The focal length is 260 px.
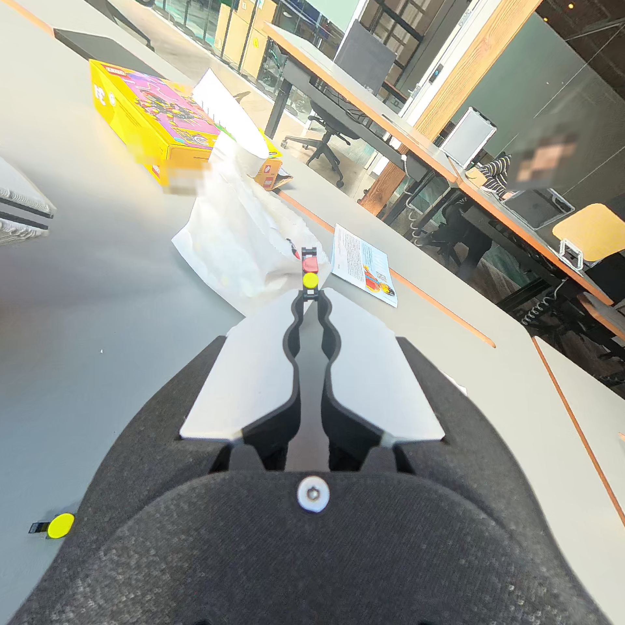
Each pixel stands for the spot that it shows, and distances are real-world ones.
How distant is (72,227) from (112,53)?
38.7cm

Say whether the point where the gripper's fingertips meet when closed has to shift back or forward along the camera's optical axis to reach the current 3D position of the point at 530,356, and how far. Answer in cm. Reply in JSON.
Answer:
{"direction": "forward", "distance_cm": 36.6}

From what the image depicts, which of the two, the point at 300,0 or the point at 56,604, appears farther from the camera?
the point at 300,0

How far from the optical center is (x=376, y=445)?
64 mm

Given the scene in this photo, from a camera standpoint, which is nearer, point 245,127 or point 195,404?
point 195,404

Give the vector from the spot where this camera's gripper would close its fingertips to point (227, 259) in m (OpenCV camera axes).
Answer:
(-0.067, -0.032, 0.063)

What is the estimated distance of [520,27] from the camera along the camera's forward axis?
5.073ft

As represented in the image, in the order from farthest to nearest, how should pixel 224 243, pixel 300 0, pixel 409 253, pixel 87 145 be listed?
pixel 300 0 → pixel 409 253 → pixel 87 145 → pixel 224 243

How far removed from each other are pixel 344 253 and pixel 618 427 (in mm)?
657

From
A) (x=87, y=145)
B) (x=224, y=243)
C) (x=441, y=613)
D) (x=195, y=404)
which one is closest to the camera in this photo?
(x=441, y=613)

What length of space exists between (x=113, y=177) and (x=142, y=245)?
0.088 meters

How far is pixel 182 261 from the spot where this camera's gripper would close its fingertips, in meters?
0.144

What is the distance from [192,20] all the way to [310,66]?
3377 mm

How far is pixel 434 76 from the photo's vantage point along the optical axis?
106.84 inches

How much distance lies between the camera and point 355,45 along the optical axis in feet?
7.333

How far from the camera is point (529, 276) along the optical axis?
173.48 inches

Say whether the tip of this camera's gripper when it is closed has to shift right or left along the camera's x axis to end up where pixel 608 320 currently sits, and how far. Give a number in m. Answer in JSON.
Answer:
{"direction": "right", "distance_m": 1.909}

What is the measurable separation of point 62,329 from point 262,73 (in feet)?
15.430

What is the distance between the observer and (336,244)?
376mm

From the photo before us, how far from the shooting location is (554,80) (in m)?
2.572

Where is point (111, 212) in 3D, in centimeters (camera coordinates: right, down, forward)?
(-16.9, -8.4, 22.1)

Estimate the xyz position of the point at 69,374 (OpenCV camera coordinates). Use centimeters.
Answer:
(-13.4, 3.4, 14.4)

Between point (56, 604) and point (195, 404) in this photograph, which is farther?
point (195, 404)

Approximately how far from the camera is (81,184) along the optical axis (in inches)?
8.76

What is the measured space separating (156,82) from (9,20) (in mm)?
195

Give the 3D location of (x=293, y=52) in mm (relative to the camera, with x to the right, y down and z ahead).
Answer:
(-93, -1247, 1256)

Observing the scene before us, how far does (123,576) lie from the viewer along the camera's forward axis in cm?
4.0
